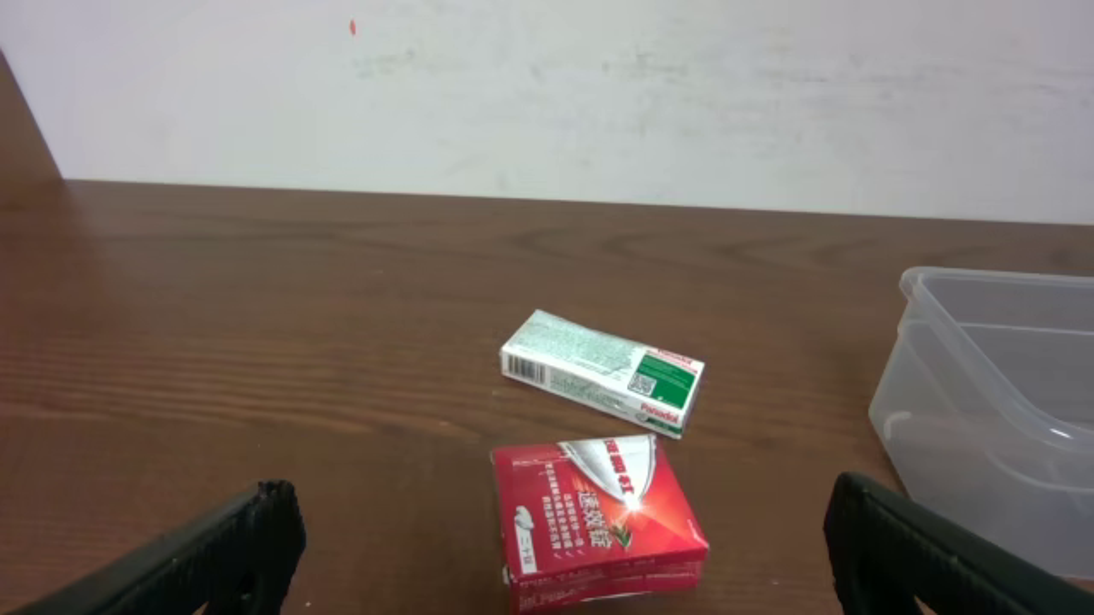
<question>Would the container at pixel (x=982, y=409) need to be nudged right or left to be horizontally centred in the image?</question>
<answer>Left</answer>
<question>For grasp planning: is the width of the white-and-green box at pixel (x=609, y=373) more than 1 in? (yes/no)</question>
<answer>Yes</answer>
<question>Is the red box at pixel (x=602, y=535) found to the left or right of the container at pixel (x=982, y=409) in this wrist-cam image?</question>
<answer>Left</answer>
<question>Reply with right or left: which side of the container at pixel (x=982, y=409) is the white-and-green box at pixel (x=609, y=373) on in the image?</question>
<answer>Left</answer>
